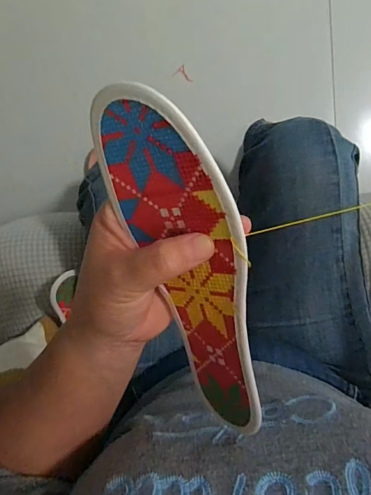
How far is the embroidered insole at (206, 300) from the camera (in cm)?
21.4
